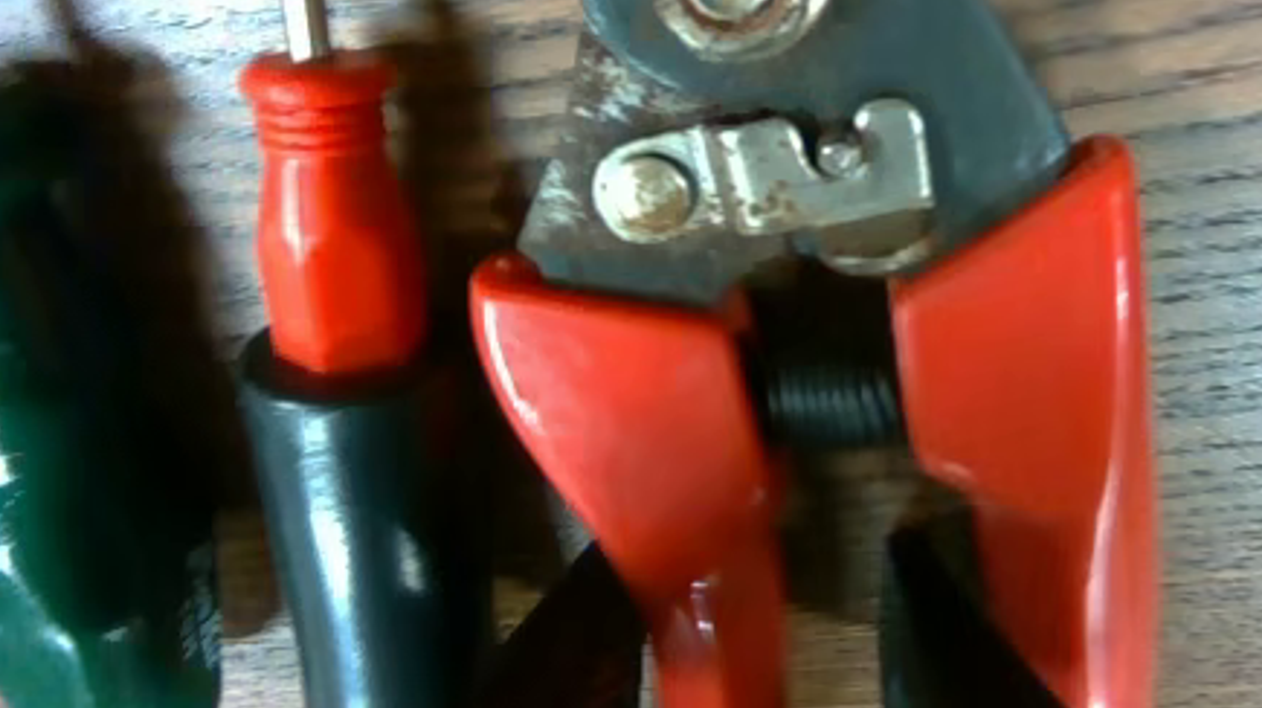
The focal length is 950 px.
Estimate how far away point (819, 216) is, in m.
0.067
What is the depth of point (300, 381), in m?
0.071
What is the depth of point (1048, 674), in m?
0.075
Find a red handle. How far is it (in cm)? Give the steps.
Pixel: (340, 248)
Edges: (311, 61), (356, 371)
Span in pixels = √((356 − 311)² + (371 − 61)²) = 313 px
Real span ≈ 2.4 cm
Distance = focal length × real span ÷ span in pixels = 950 × 2.4 ÷ 313 = 7.3 cm
